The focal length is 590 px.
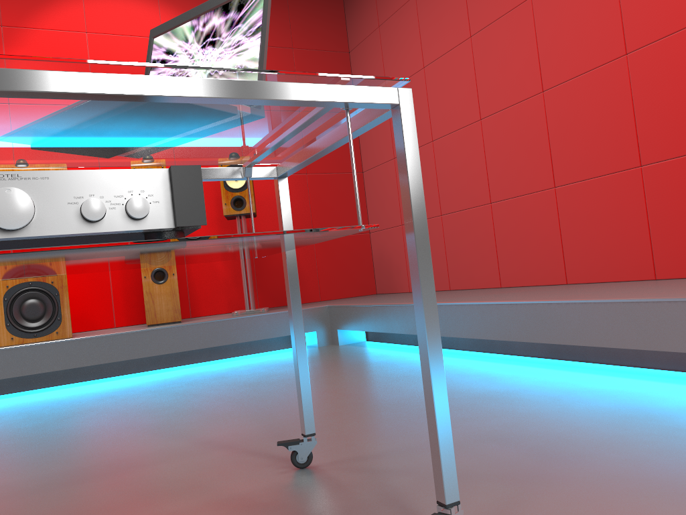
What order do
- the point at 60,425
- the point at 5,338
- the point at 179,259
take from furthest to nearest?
the point at 5,338, the point at 60,425, the point at 179,259

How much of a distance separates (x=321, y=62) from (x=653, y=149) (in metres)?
2.91

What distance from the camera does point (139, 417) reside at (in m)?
2.11

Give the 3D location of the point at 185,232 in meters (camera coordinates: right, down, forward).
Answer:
(-0.22, -0.03, 0.81)

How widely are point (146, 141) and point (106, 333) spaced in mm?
2560

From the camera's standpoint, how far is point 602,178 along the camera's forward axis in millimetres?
2787

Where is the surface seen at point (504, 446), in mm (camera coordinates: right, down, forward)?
(359, 418, 1318)

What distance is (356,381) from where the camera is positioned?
7.71ft

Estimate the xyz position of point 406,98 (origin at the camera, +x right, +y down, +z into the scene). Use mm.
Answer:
(92, -231, 864)

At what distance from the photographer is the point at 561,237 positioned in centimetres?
304

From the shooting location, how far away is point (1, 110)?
80cm

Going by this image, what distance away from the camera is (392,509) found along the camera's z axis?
3.40ft

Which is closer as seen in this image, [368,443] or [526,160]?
[368,443]

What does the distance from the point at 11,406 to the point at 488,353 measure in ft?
7.16

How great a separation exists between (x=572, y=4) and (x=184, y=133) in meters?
2.51

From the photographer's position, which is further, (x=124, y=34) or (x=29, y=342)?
(x=124, y=34)

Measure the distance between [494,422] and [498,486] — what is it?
45 centimetres

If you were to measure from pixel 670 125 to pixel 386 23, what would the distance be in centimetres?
244

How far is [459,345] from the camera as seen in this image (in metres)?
2.90

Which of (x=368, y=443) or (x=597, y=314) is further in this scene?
(x=597, y=314)

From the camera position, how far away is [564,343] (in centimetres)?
203

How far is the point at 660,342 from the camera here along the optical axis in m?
1.71

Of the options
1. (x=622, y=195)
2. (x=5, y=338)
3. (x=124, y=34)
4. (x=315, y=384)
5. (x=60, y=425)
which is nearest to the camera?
(x=60, y=425)
